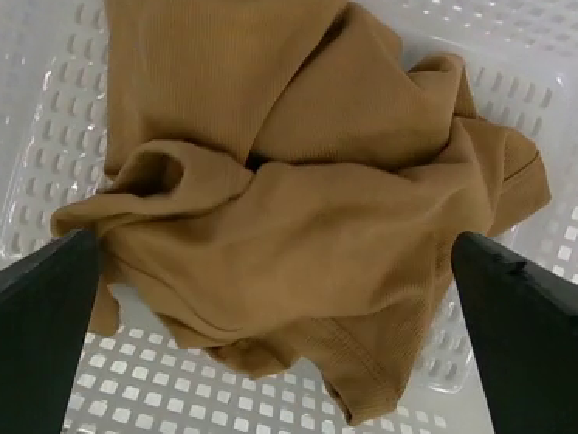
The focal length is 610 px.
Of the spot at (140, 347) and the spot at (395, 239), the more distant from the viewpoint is the spot at (140, 347).
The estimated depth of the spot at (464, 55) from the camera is 313 millimetres.
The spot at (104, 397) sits 274 millimetres from the camera.
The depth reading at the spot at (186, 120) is 254 millimetres.
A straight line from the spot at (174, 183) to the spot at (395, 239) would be 98 millimetres long.
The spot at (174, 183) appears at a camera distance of 252 millimetres.
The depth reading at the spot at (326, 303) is 277 millimetres.
